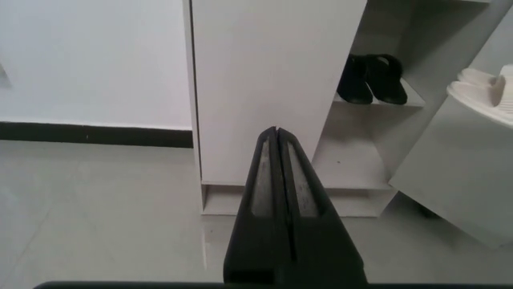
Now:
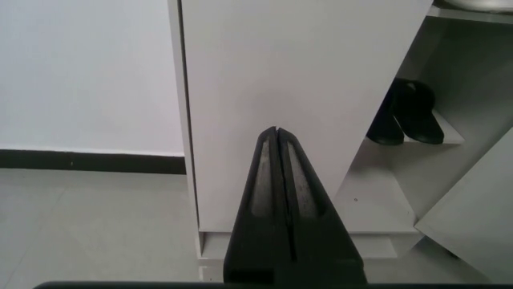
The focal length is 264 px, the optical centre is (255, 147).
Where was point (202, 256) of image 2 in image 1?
[204, 211]
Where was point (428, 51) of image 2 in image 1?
[398, 32]
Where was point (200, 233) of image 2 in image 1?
[203, 186]
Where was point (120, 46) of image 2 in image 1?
[134, 26]
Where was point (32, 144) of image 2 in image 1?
[53, 118]
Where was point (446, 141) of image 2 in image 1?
[409, 103]
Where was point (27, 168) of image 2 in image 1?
[47, 141]
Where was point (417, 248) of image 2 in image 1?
[392, 205]
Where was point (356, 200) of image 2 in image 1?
[338, 162]
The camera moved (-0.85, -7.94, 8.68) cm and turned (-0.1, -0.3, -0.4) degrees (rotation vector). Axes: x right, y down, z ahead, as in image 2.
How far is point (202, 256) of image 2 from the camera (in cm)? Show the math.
In image 1: (204, 211)
Lens distortion: small
Corrected for the turn = (204, 211) rotated by (0.1, 0.3, 0.4) degrees = (205, 210)
Disparity in y = 210 - 256 = -46 px
Pixels from centre = 210 - 147 = 63 px
Depth = (focal length * move down - pixels from centre * move ahead) / disparity = (264 * (-7.94) - 63 * 8.68) / (-46) = (-2096.16 - 546.84) / (-46) = -2643 / (-46) = 57.5 cm
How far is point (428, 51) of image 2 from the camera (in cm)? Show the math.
In image 1: (398, 32)
Lens distortion: small
Corrected for the turn = (398, 32) rotated by (0.1, 0.3, 0.4) degrees = (401, 32)
Disparity in x = 401 - 428 = -27 px
Pixels from centre = 401 - 255 = 146 px
Depth = (focal length * move right - pixels from centre * move ahead) / disparity = (264 * (-0.85) - 146 * 8.68) / (-27) = (-224.4 - 1267.28) / (-27) = -1491.68 / (-27) = 55.2 cm
